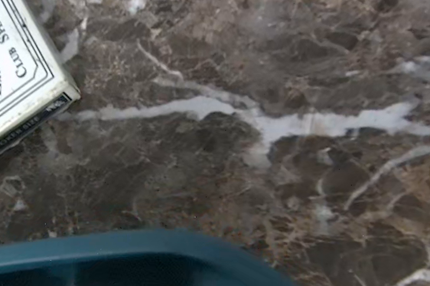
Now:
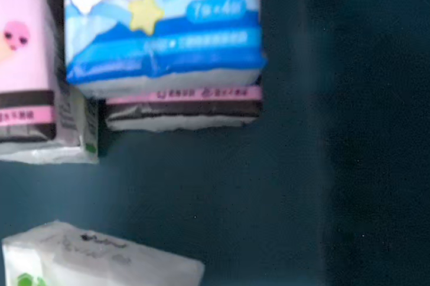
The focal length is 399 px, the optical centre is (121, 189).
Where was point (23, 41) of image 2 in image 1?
out of view
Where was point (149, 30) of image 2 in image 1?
out of view
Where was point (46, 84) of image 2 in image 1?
out of view
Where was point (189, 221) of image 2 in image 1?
out of view
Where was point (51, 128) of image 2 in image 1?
out of view
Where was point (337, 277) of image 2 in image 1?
out of view
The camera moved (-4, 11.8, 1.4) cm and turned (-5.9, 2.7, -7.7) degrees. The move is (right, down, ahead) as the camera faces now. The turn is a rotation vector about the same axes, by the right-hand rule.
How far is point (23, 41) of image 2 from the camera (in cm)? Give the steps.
Match in image 1: out of view, so can't triangulate
Estimated depth ≈ 10.6 cm
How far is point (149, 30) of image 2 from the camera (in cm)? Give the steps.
Match in image 1: out of view, so can't triangulate
Estimated depth ≈ 10.4 cm
